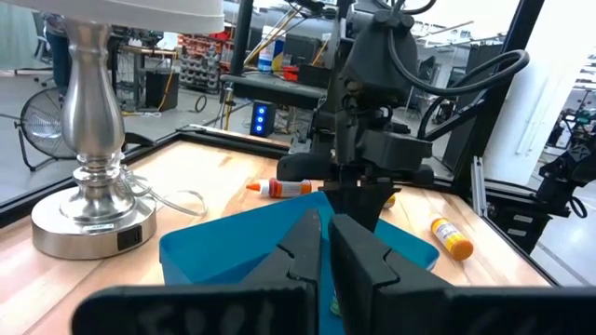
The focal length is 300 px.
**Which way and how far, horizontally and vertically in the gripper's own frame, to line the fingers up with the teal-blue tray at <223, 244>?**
left 3.9 in, down 5.5 in

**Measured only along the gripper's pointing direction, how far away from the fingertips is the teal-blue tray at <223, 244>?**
approx. 7.7 in

